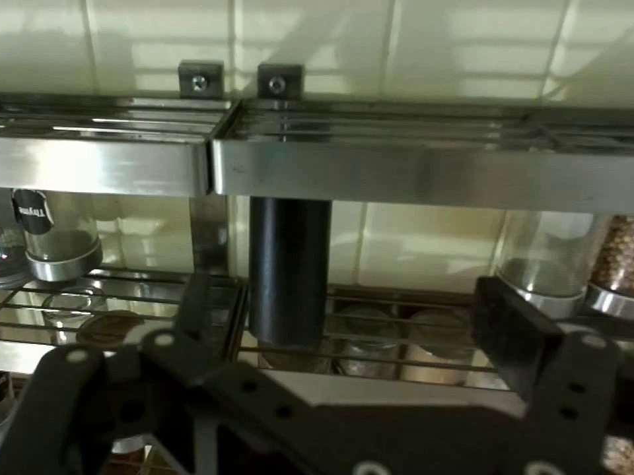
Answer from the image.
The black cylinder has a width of 3.8 cm.
